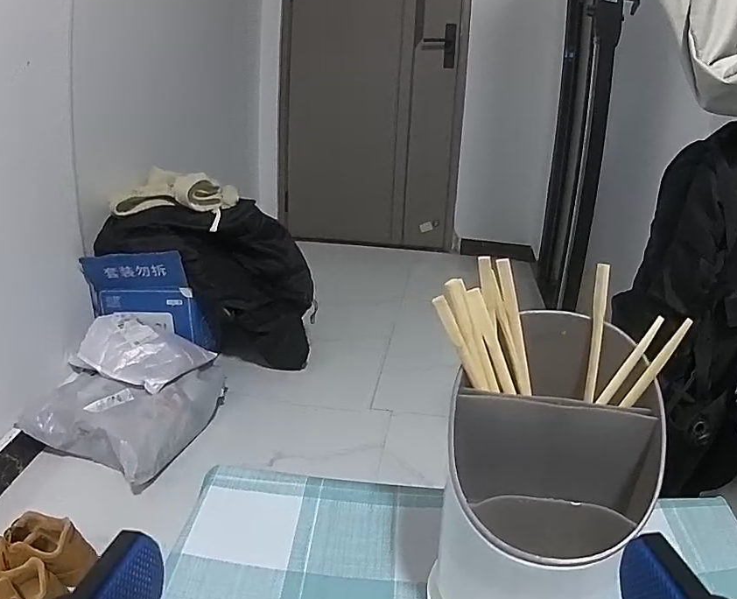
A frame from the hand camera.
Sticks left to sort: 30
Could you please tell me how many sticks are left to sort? There are 30 sticks left to sort.
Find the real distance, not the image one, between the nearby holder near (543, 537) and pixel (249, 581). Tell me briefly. About 19.2 cm apart.
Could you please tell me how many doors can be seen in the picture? One door
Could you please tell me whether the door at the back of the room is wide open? No, the door at the back is closed.
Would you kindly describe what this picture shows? A holder with light wooden sticks stands on a blue and white checked surface, with bags, a blue box and a closed door in the room behind it.
